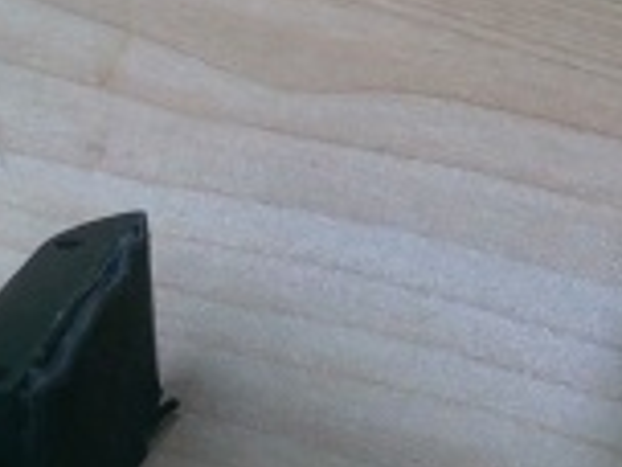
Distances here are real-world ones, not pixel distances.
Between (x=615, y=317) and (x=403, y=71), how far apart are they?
1.83 inches

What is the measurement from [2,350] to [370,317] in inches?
2.12

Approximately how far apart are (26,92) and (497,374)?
7.7cm

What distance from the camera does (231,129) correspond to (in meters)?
0.13

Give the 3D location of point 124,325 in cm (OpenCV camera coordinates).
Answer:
(-1.7, 0.8, 8.1)

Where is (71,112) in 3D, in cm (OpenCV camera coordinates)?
(-3.4, -1.7, 12.8)

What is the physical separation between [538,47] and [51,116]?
72 mm

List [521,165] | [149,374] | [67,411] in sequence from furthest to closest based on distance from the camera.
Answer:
[521,165] → [149,374] → [67,411]

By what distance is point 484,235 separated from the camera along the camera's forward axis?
11.5cm

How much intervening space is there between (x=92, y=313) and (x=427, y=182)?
0.193ft

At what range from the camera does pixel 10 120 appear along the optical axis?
12.8cm

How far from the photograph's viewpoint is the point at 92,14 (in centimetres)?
13.7

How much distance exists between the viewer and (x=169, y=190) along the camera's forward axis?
0.12m

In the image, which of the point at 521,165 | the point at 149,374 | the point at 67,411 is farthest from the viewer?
the point at 521,165

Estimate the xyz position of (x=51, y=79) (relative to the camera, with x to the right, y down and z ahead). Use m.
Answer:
(-0.038, -0.022, 0.131)

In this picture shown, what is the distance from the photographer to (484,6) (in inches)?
5.30

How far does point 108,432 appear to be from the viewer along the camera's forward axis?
77 millimetres

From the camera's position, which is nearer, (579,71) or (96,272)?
(96,272)

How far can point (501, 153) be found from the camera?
0.12 meters

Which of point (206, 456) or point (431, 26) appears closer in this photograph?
point (206, 456)

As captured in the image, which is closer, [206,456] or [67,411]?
[67,411]

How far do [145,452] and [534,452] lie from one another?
0.04 metres

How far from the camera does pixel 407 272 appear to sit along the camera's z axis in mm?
114
